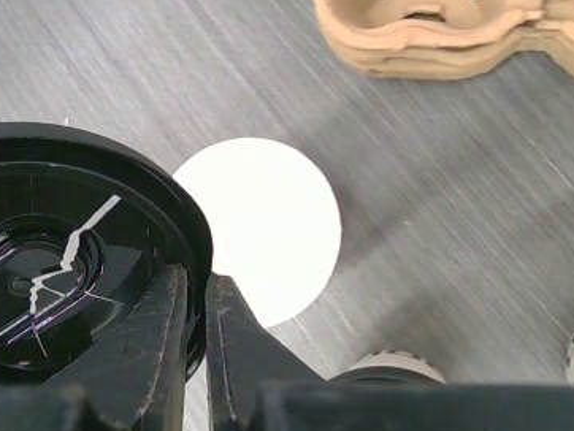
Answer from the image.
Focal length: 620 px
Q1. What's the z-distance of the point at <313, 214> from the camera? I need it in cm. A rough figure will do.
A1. 28

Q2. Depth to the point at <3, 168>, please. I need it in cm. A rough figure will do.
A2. 11

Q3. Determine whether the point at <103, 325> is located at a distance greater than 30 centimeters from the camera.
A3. No.

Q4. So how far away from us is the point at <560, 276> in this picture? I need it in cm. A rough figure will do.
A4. 36

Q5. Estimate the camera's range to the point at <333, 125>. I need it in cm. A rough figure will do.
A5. 39

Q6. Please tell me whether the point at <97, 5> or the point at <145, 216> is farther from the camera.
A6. point at <97, 5>

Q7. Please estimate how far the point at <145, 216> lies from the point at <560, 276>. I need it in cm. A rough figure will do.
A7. 29

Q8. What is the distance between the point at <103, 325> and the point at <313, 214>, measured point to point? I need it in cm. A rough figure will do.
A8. 14

